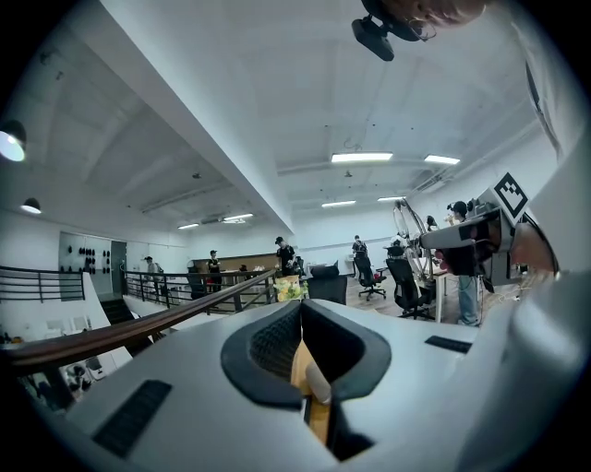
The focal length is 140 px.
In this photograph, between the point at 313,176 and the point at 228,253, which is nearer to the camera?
the point at 313,176

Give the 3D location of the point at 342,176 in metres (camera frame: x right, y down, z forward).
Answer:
(1.418, -1.784, 4.064)

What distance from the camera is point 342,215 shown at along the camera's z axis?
545.9cm

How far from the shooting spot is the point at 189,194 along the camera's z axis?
11.676 ft

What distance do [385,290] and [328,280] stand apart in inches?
104.15

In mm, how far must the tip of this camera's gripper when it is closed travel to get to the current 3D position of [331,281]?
1737

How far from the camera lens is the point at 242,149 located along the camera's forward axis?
4.633ft

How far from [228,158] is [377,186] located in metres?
5.474

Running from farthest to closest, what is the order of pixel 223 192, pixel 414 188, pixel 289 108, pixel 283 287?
pixel 414 188
pixel 223 192
pixel 289 108
pixel 283 287

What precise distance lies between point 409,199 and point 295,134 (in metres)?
5.577

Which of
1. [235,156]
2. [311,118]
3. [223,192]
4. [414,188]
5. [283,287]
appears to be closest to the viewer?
[283,287]

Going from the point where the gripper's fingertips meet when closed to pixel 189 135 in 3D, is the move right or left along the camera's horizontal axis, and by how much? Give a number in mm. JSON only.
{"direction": "left", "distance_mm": 792}

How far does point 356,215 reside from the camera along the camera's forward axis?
5410 mm

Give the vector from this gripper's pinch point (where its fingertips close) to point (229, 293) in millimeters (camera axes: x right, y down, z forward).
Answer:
(-550, 435, 899)

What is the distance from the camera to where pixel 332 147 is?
2.946 metres

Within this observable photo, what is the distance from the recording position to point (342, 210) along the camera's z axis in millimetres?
5474

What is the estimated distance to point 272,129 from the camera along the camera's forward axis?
91.46 inches

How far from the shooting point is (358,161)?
3.309 m

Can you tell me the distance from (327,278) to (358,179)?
12.725 ft

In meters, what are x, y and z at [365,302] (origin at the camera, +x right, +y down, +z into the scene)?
(1.563, 1.594, 2.801)

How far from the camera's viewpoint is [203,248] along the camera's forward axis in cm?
550.1

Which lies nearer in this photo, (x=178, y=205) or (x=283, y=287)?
(x=283, y=287)

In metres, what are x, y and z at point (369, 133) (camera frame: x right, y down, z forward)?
(1.628, -2.241, 2.497)

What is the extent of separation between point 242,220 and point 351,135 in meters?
4.530

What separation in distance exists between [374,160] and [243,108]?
3.401 metres

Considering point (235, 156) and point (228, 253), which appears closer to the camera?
point (235, 156)

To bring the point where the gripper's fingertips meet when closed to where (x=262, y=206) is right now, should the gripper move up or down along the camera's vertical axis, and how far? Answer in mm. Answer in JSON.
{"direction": "up", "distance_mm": 530}
